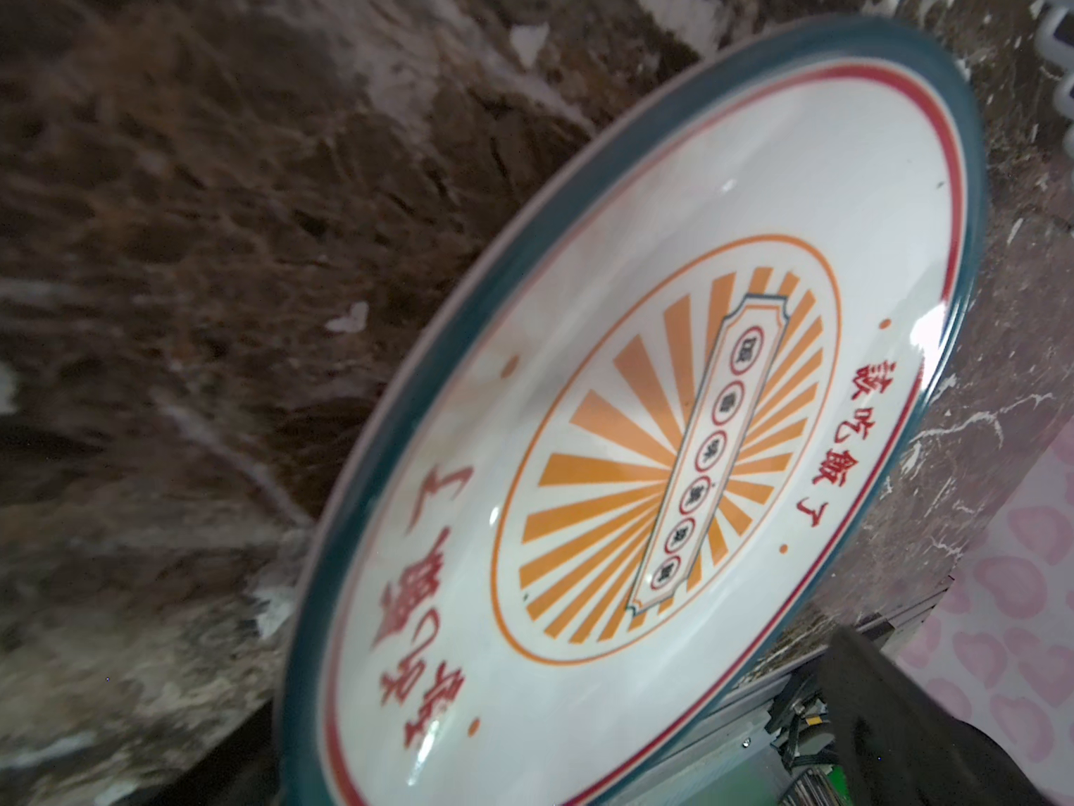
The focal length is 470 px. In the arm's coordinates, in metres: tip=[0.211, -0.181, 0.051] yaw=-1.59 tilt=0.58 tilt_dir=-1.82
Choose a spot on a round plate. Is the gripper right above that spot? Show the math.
Round plate: pixel (648, 411)
Spot straight below the gripper: (542, 555)
Offset right in the image ≈ 0.030 m
Offset up in the image ≈ 0.028 m
Image right, in the arm's axes = (cos(yaw), sin(yaw)) = (cos(-1.59), sin(-1.59)) = (-0.019, -1.000)
Image up, in the arm's axes = (-sin(yaw), cos(yaw)) = (1.000, -0.019)
Move = offset right × image right + offset up × image up = 0.030 × (-0.019, -1.000) + 0.028 × (1.000, -0.019) = (0.027, -0.031) m
New position = tip + move = (0.211, -0.181) + (0.027, -0.031) = (0.238, -0.212) m
Length of the move = √(0.027² + (-0.031)²) = 0.041 m
Lined up (within 0.02 m)? 0.041 ≥ 0.02, so no
